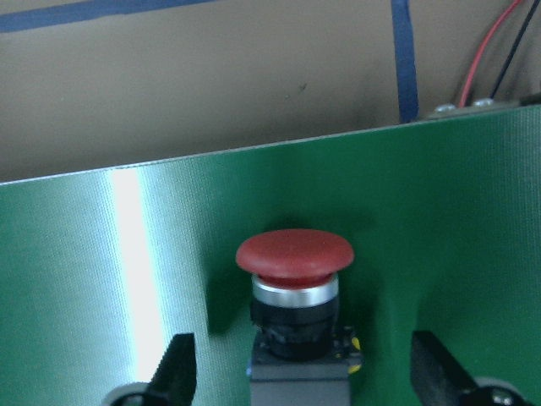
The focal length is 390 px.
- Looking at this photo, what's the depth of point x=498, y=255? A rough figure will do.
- 15 centimeters
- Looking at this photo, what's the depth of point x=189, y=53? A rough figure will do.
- 22 centimeters
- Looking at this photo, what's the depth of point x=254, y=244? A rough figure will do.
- 14 centimeters
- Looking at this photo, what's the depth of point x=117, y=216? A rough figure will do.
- 16 centimeters
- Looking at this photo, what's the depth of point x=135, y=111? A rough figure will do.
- 22 centimeters
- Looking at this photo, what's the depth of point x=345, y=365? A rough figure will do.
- 14 centimeters
